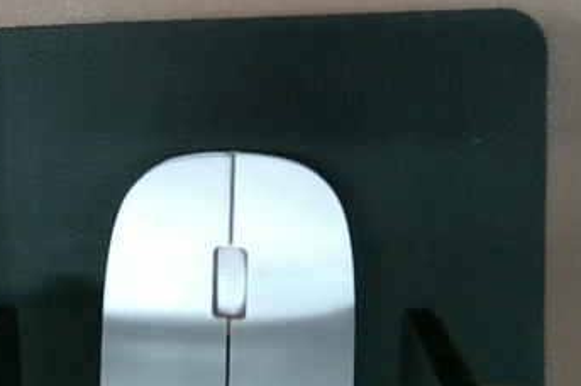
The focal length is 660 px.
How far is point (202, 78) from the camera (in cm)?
16.3
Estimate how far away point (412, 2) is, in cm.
16.4
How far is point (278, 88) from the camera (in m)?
0.16
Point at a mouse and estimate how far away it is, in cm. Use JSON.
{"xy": [229, 286], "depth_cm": 15.2}
